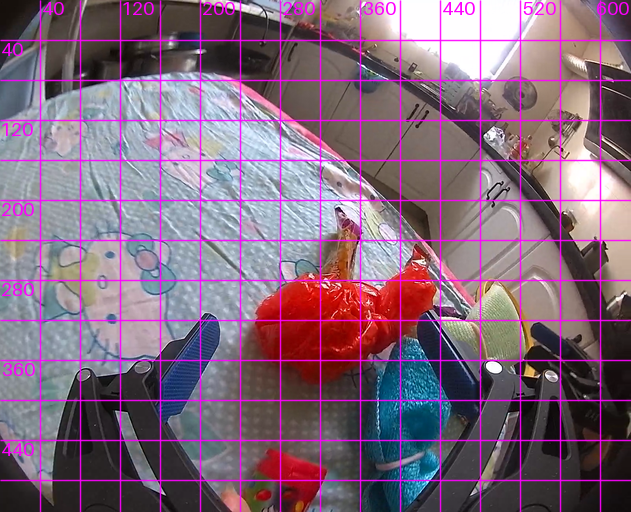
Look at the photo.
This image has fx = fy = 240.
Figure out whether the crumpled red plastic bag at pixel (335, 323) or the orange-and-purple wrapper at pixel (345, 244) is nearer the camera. The crumpled red plastic bag.
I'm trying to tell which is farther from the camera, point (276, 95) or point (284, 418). Point (276, 95).
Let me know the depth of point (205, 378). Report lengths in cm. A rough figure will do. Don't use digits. Eleven centimetres.
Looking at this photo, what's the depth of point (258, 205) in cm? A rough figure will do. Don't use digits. Twenty-one centimetres.
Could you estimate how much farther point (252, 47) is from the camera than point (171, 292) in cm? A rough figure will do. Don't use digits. Eighty-nine centimetres.
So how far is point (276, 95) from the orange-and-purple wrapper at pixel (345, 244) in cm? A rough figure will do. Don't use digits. One hundred forty-three centimetres.
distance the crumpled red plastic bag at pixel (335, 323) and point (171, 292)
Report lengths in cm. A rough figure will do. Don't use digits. Ten centimetres.
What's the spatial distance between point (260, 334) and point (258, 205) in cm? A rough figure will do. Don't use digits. Twelve centimetres.
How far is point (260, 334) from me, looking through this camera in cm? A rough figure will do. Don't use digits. Thirteen centimetres.
